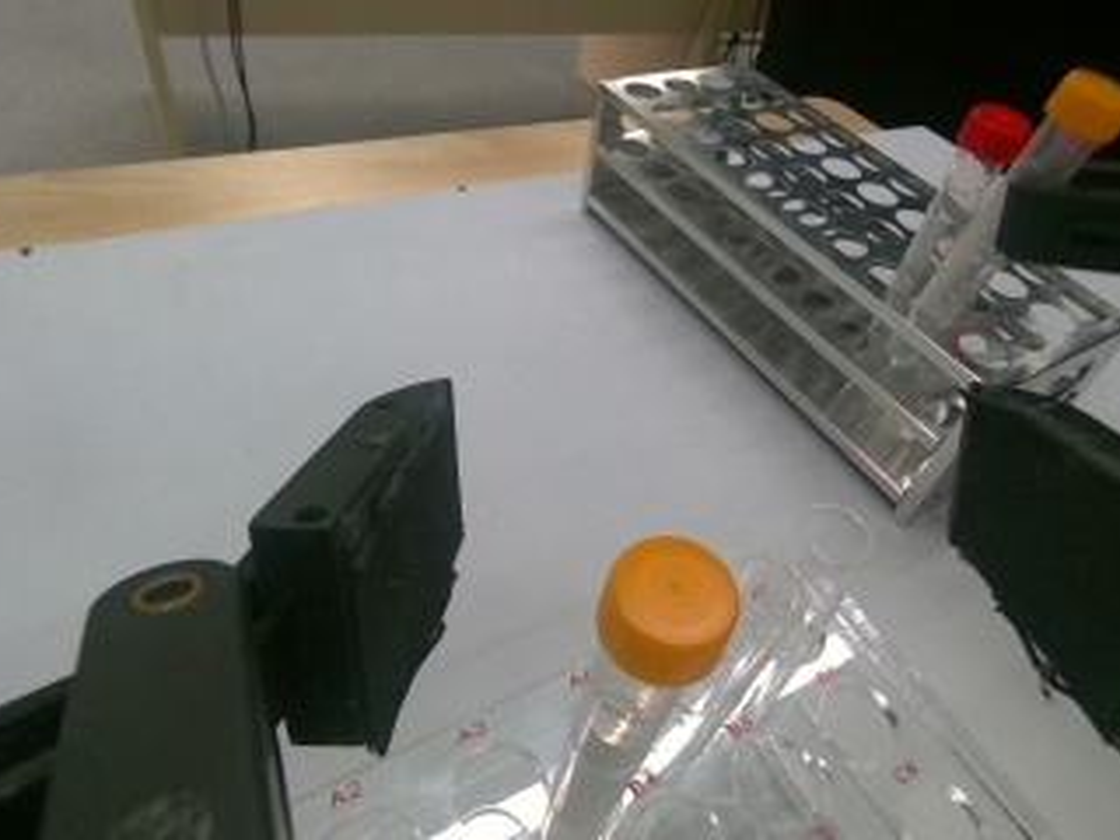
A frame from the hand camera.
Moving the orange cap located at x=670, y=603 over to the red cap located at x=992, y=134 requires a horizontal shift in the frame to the right.
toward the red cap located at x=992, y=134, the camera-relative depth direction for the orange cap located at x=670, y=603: farther
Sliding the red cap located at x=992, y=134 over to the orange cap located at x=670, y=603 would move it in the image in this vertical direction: down.
